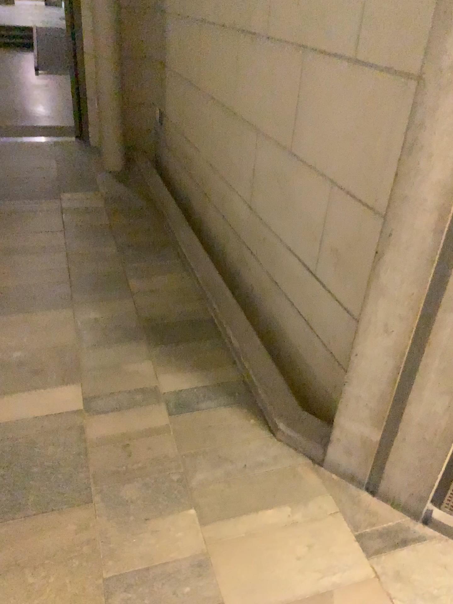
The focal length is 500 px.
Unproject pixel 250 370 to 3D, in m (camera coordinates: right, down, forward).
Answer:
(0.10, 0.32, 2.10)

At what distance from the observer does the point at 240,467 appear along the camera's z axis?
1732 millimetres

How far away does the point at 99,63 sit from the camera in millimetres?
4305

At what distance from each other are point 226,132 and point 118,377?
5.19ft

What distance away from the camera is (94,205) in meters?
3.73

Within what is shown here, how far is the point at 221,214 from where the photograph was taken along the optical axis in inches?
123

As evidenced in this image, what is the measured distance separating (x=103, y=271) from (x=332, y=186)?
1514 millimetres

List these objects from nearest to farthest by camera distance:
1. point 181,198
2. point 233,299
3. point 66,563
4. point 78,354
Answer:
point 66,563
point 78,354
point 233,299
point 181,198

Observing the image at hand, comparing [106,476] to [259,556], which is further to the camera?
[106,476]

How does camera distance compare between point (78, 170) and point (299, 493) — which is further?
point (78, 170)

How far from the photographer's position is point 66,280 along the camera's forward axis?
2.74 meters

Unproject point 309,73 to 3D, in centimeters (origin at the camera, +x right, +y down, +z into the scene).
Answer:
(32, -85, 191)

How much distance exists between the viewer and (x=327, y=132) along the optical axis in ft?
5.98

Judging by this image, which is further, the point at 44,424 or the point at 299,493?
the point at 44,424

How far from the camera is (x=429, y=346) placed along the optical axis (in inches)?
53.1

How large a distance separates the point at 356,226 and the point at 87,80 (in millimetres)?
3978

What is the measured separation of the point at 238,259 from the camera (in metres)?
2.94

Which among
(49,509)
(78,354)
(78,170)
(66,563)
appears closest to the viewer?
(66,563)

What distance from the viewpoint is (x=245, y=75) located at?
253 centimetres

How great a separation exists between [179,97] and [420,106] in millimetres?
3008

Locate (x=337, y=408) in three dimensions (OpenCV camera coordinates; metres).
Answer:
(0.36, 0.37, 1.62)

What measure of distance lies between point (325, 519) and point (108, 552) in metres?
0.67

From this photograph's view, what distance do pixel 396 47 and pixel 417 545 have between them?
4.81ft
